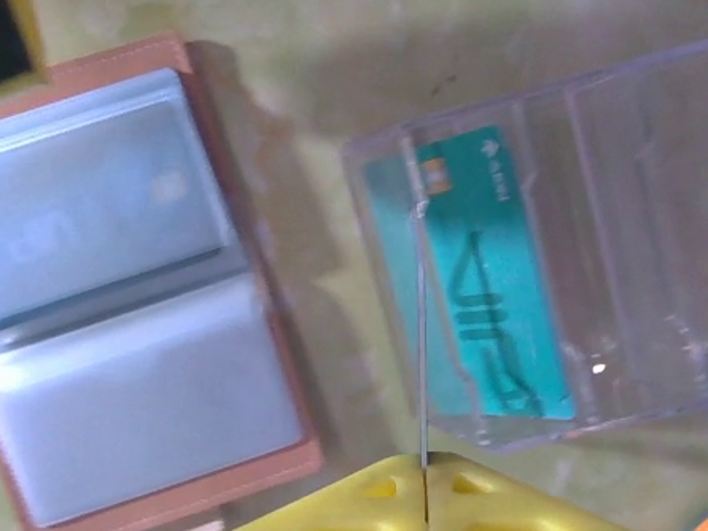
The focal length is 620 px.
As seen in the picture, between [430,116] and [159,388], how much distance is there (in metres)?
0.131

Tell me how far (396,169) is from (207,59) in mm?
76

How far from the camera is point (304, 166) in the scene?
22.2cm

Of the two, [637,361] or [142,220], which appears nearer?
[142,220]

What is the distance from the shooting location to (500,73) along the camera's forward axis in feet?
0.717

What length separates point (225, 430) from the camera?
0.705ft

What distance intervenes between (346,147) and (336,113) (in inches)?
0.48

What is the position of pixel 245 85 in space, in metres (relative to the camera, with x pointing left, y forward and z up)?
(0.037, 0.218, 0.063)

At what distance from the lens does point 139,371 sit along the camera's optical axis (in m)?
0.214

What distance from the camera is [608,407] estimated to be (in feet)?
0.765

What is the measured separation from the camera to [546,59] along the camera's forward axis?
0.218 meters

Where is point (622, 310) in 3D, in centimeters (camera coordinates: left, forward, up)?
(-10.3, 22.9, -1.7)

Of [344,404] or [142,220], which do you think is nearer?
[142,220]

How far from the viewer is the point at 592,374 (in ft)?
0.758

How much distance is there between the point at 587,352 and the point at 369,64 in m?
0.134

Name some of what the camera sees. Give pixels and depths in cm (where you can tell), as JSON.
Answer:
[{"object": "thin credit card", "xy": [498, 290], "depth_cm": 19.0}, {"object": "clear plastic case", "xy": [664, 226]}]

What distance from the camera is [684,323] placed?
230mm
